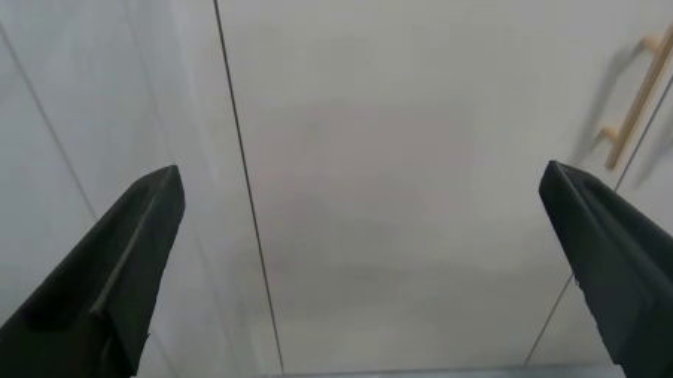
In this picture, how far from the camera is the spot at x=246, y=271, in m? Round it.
Roughly 0.61 meters from the viewpoint.
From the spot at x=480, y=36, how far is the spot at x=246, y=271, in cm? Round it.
Looks like 39 centimeters.
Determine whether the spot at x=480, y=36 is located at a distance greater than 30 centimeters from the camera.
Yes.
